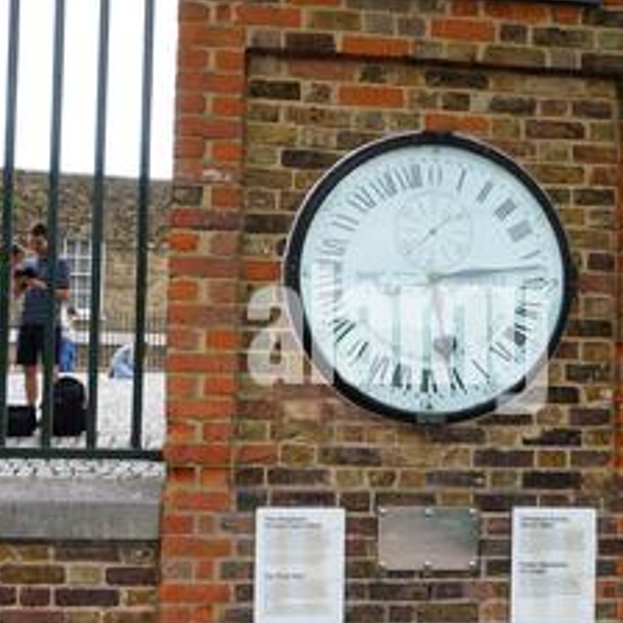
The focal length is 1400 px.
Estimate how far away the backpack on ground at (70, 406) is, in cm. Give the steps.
Opposite edges: (70, 376), (68, 438)
True size ≈ 25.8 cm
Size in the image = √((70 − 68)² + (438 − 376)²) = 62 px
Depth = focal length × true size / size in the image = 1400 × 25.8 / 62 = 582.6 cm
